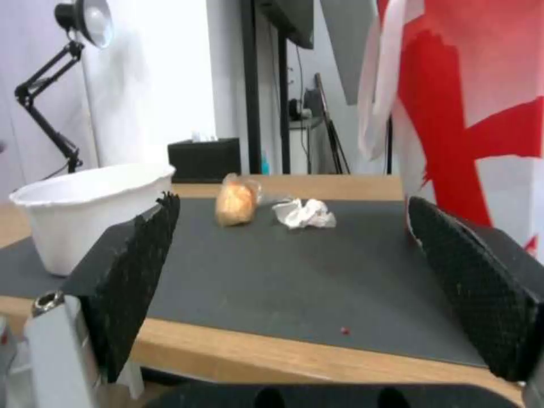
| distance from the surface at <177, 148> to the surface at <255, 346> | 27 inches |
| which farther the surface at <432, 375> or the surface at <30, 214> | the surface at <30, 214> |
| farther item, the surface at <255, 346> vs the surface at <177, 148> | the surface at <177, 148> |
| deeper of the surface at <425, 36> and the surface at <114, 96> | the surface at <114, 96> |
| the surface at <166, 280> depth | 15 inches |
